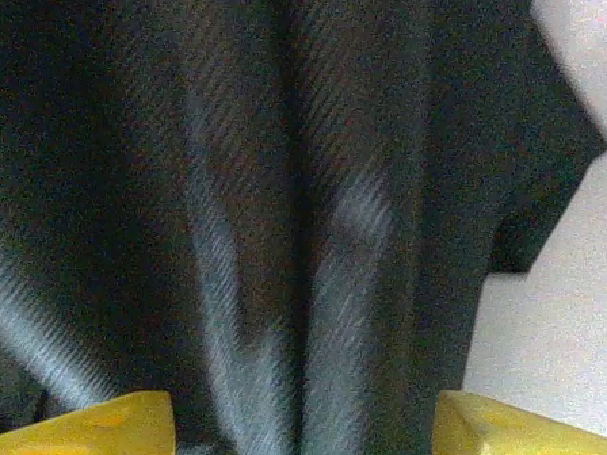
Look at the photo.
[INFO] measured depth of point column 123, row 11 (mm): 93
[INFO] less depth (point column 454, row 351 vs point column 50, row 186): point column 50, row 186
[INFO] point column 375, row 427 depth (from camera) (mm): 100
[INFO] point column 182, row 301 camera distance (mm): 110
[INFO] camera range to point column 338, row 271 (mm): 93
